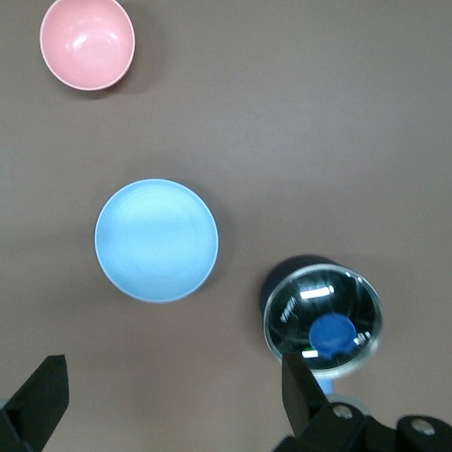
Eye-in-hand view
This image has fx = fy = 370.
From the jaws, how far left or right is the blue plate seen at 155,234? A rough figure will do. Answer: Roughly 0.06 metres to the left.
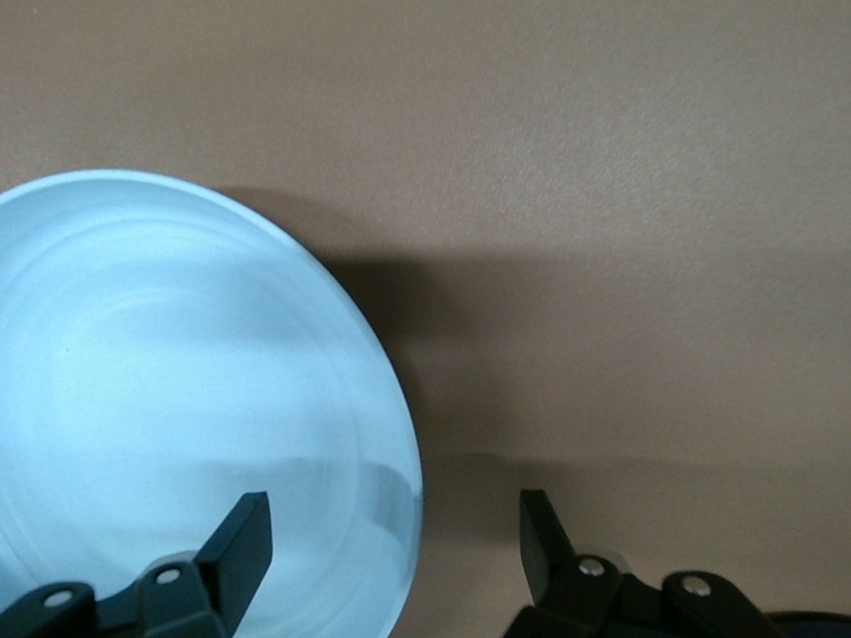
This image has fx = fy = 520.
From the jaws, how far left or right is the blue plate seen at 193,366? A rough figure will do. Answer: Roughly 0.08 metres to the left.
